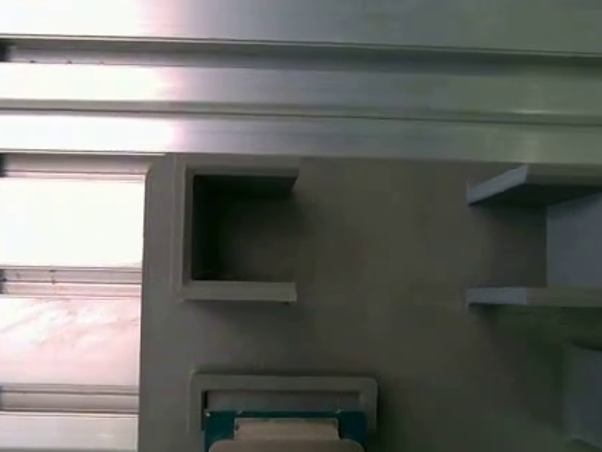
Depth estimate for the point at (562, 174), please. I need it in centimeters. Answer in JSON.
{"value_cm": 15.9}
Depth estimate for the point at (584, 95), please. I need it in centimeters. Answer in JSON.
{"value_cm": 21.2}
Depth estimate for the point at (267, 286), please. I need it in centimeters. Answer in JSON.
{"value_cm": 14.6}
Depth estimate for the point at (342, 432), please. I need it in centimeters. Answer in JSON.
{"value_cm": 15.6}
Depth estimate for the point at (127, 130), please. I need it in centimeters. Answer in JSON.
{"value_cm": 19.3}
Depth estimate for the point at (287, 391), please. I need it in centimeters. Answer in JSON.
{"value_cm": 16.2}
